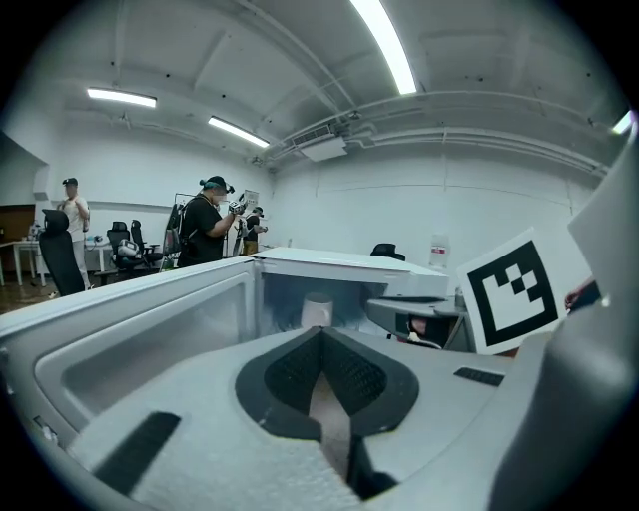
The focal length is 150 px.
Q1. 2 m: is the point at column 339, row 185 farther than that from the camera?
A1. Yes.

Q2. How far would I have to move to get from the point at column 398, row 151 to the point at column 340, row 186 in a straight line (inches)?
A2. Approximately 52 in.

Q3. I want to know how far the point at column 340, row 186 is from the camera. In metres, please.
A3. I'd say 3.02 m.

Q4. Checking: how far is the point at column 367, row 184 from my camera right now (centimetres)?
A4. Close to 267 cm.

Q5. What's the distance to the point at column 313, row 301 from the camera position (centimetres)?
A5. It's 37 cm away.

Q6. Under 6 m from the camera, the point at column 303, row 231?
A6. Yes.

